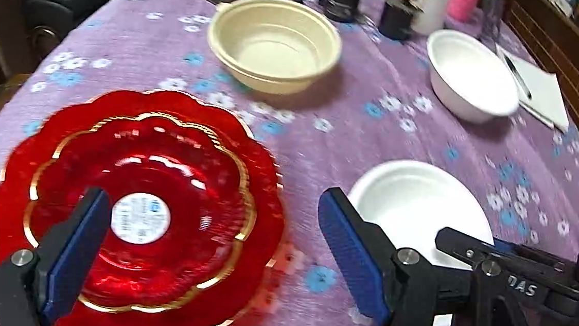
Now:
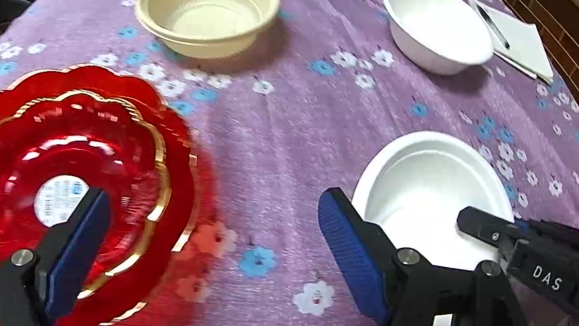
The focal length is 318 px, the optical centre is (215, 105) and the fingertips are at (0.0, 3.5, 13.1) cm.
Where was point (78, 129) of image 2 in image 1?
[155, 150]
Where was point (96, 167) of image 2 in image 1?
[175, 188]
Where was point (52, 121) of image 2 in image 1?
[129, 139]
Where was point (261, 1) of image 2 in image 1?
[323, 44]
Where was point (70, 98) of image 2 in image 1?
[149, 119]
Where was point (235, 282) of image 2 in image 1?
[302, 296]
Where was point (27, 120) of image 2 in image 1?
[103, 135]
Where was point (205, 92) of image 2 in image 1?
[272, 125]
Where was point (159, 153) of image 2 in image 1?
[242, 180]
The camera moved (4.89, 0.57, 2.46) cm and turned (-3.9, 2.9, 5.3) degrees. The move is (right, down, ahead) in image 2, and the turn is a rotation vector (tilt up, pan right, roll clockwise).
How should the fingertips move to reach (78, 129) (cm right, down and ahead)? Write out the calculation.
Match in image 1: (155, 150)
Lens distortion: too large to triangulate
Depth ≈ 23.4 cm
Right of the camera ≈ -10.9 cm
Down from the camera ≈ 1.9 cm
From the fingertips = (right, down, depth) − fingertips = (-10.9, 1.9, 23.4) − (0.0, 3.5, 13.1) = (-10.9, -1.6, 10.3) cm
Between the fingers? no
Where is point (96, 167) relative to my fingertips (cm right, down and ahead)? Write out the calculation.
Match in image 1: (175, 188)
Lens distortion: too large to triangulate
Depth ≈ 22.1 cm
Right of the camera ≈ -8.9 cm
Down from the camera ≈ 4.6 cm
From the fingertips = (right, down, depth) − fingertips = (-8.9, 4.6, 22.1) − (0.0, 3.5, 13.1) = (-8.9, 1.1, 9.0) cm
Between the fingers? no
